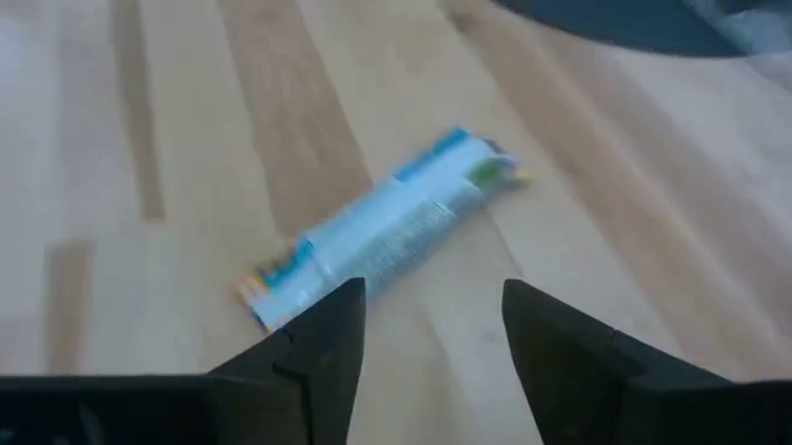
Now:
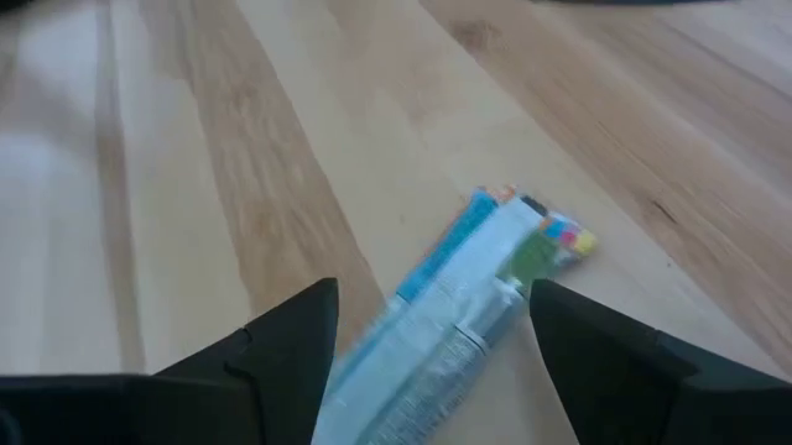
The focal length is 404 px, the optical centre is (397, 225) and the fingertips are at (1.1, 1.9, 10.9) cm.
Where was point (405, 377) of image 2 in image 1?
[395, 223]
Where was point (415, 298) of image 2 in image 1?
[406, 179]
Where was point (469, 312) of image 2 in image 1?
[443, 195]
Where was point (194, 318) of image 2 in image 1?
[212, 179]
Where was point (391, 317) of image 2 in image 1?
[388, 187]
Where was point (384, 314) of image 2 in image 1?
[382, 185]
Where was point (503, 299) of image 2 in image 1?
[466, 191]
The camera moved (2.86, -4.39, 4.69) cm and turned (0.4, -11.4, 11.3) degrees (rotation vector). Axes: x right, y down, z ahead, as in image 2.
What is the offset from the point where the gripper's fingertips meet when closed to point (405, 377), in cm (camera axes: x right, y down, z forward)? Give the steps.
In image 1: (395, 223)
Lens distortion: small
Corrected for the turn = (395, 223) rotated by (-0.4, 11.4, -11.3) degrees = (476, 218)
Shift in y = 218 - 377 = -159 px
Pixels from centre = 218 - 225 = -7 px
Depth = (focal length * move down - pixels from centre * move ahead) / shift = (404 * (-4.39) - (-7) * 4.69) / (-159) = (-1773.56 - (-32.83)) / (-159) = -1740.73 / (-159) = 10.9 cm
Right of the camera = (x - centre x) * depth / focal length = (405 - 397) * 10.9 / 404 = 0.2 cm
Down from the camera = (y - centre y) * depth / focal length = (377 - 225) * 10.9 / 404 = 4.1 cm
From the fingertips = (right, down, depth) - fingertips = (0.2, 4.1, 10.9) - (1.1, 1.9, 10.9) = (-0.9, 2.2, 0.0) cm
Between the fingers? no
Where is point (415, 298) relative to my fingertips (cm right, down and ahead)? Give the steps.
In image 1: (406, 179)
Lens distortion: small
Corrected for the turn = (406, 179) rotated by (-0.4, 11.4, -11.3) degrees = (478, 172)
Shift in y = 172 - 298 = -126 px
Pixels from centre = 172 - 225 = -53 px
Depth = (focal length * move down - pixels from centre * move ahead) / shift = (404 * (-4.39) - (-53) * 4.69) / (-126) = (-1773.56 - (-248.57)) / (-126) = -1524.99 / (-126) = 12.1 cm
Right of the camera = (x - centre x) * depth / focal length = (415 - 397) * 12.1 / 404 = 0.5 cm
Down from the camera = (y - centre y) * depth / focal length = (298 - 225) * 12.1 / 404 = 2.2 cm
From the fingertips = (right, down, depth) - fingertips = (0.5, 2.2, 12.1) - (1.1, 1.9, 10.9) = (-0.6, 0.3, 1.2) cm
Between the fingers? maybe
